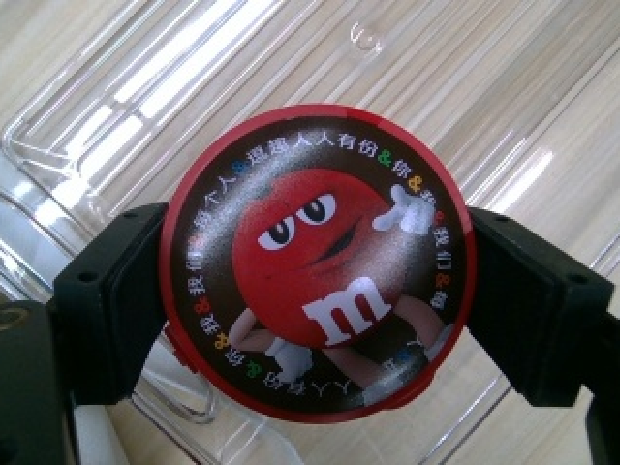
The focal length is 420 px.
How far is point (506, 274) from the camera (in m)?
0.079
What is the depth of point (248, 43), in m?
0.165
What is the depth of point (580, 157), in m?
0.172
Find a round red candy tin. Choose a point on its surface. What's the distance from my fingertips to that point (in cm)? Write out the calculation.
Where the fingertips would meet: pixel (318, 240), depth ~ 11.2 cm
Round red candy tin: pixel (316, 274), depth ~ 7.3 cm
Ahead = object depth - fingertip depth = 7.3 - 11.2 = -3.9 cm
Right of the fingertips ~ -0.4 cm
Down from the fingertips ~ 0.5 cm
Straight-line distance = sqrt(ahead**2 + right**2 + down**2) = sqrt((-3.9)**2 + (-0.4)**2 + 0.5**2) = 4.0 cm
